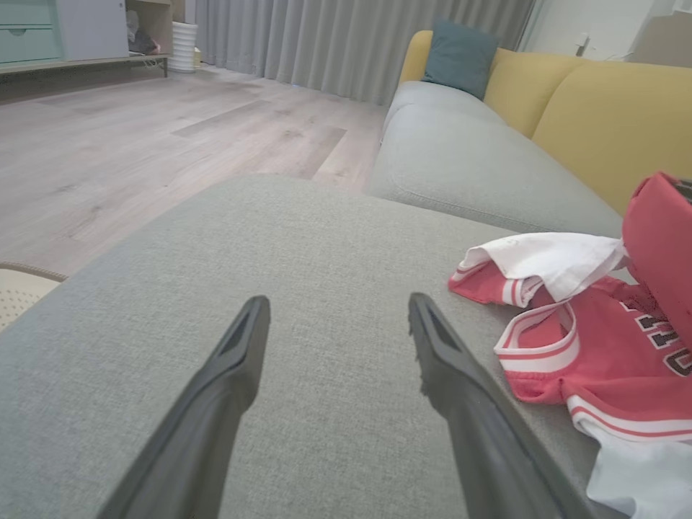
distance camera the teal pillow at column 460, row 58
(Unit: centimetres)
243.9 centimetres
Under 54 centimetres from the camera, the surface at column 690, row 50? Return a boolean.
False
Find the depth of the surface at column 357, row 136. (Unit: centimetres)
231.7 centimetres
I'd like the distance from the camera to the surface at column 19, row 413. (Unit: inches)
7.1 inches
